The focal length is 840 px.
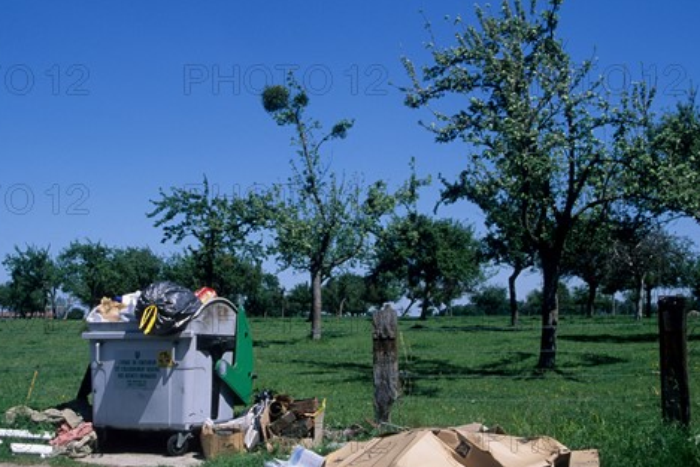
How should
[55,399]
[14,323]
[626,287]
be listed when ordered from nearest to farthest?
1. [55,399]
2. [14,323]
3. [626,287]

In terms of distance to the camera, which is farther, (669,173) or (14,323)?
(14,323)

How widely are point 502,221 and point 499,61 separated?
14.4 feet

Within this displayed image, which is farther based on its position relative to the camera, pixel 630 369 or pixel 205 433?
pixel 630 369

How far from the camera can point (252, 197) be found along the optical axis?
35.1m

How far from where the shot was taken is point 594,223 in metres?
21.5

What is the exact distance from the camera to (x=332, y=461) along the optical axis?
7.46 m

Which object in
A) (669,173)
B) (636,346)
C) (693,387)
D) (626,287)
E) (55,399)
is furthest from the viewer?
(626,287)

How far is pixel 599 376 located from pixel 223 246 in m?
21.3

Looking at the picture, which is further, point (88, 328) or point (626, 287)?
point (626, 287)

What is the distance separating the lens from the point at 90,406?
10594mm

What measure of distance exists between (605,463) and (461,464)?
1400 millimetres

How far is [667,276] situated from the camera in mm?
63188

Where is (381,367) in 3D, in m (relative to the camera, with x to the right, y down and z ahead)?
(0.33, 1.40, 8.78)

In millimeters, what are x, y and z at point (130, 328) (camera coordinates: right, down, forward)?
(-2509, 1093, 9551)

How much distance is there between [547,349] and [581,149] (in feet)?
15.7

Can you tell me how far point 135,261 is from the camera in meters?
70.9

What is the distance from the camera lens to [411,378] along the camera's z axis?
15737 millimetres

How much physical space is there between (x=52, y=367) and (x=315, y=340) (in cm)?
1199

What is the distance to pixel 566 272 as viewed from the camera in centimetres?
6373

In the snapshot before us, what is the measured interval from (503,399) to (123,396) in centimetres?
619

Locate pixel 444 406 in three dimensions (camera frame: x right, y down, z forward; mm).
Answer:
(1368, 2521, 12259)

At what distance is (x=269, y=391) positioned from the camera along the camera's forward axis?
10.1 metres
